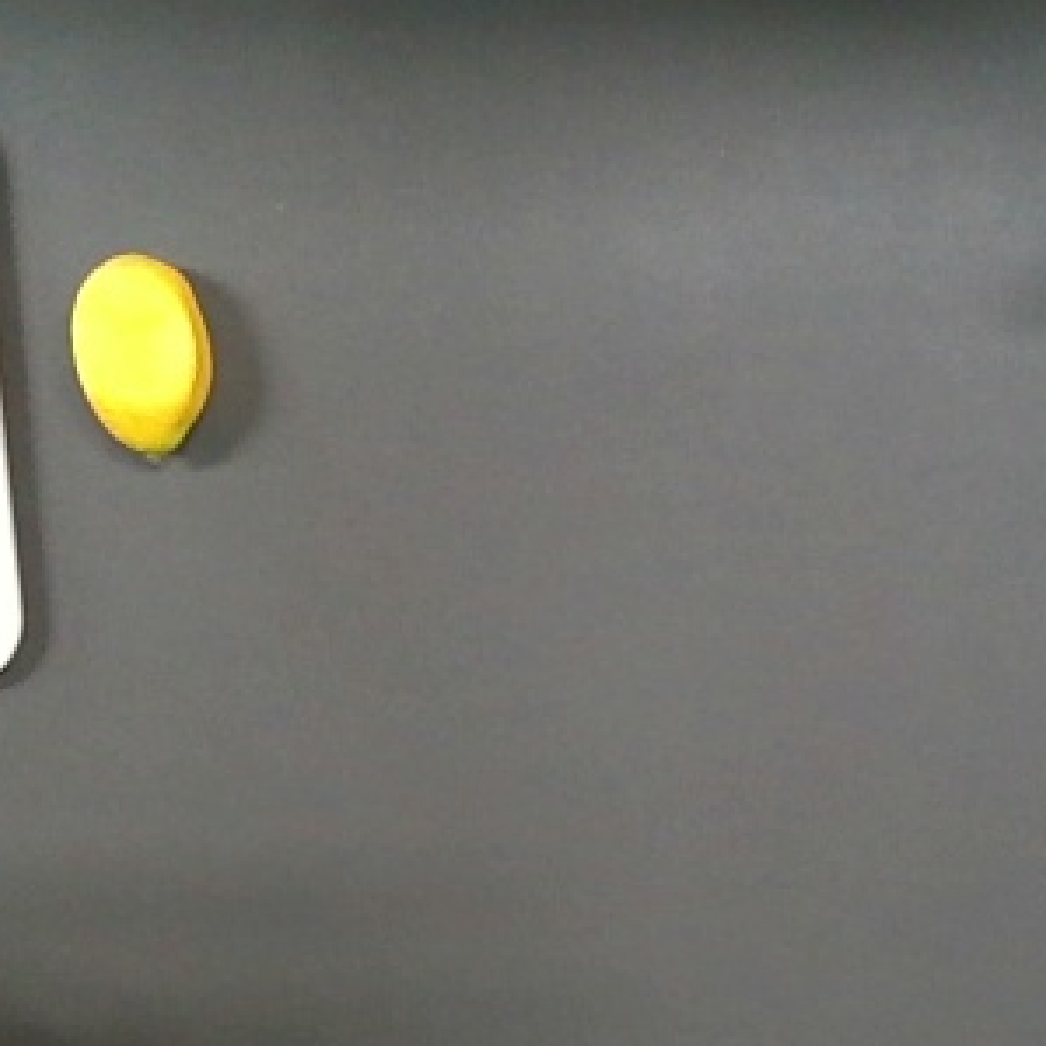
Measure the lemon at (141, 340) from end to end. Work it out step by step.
True span ≈ 8.3 cm
Opposite edges: (141, 257), (141, 453)
Span in the image = 453 − 257 = 196 px
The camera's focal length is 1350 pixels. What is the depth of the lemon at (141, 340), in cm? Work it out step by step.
Distance from the camera = focal length × true span ÷ span in the image = 1350 × 8.3 ÷ 196 = 57.2 cm
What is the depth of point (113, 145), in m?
0.599
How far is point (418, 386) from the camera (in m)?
0.616
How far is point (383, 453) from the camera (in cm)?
62.1
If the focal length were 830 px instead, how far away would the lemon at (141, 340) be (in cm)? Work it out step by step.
Distance from the camera = focal length × true span ÷ span in the image = 830 × 8.3 ÷ 196 = 35.1 cm
